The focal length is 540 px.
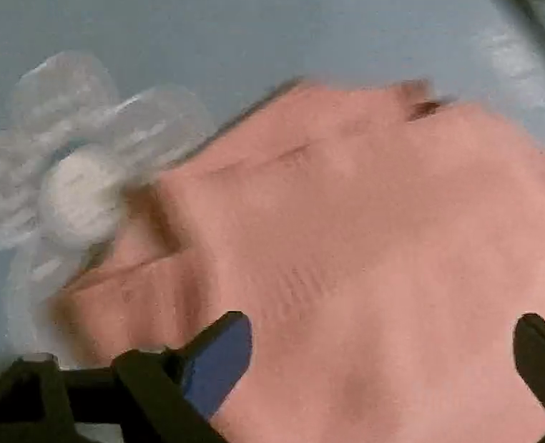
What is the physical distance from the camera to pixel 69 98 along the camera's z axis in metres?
0.257

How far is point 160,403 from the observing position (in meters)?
0.082

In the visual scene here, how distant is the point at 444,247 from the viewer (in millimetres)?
333

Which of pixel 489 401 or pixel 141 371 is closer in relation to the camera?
pixel 141 371

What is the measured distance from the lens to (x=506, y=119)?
508 mm

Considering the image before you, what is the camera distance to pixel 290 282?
258mm

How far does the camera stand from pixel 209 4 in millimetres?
346

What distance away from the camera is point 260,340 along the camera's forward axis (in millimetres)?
234

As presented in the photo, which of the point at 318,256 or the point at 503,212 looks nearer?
the point at 318,256

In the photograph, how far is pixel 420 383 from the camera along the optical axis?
266 mm

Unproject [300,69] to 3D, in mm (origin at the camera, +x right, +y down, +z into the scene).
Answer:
(18, -106, 368)

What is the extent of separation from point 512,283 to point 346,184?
14.8 centimetres

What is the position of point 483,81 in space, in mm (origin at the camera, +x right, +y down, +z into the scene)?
(226, -153, 542)

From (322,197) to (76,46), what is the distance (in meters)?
0.162

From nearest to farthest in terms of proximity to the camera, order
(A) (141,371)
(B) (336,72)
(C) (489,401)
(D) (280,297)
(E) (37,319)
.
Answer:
(A) (141,371), (E) (37,319), (D) (280,297), (C) (489,401), (B) (336,72)

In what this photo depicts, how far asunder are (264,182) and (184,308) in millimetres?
90

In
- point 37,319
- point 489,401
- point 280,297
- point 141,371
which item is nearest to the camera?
point 141,371

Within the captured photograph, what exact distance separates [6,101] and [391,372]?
0.233 meters

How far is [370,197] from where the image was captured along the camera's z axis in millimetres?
318

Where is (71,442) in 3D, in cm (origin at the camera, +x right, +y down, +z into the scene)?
(-3.1, 3.2, 7.1)

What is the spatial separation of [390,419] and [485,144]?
0.938 ft

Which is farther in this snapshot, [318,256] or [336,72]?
[336,72]

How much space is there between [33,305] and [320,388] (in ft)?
0.426
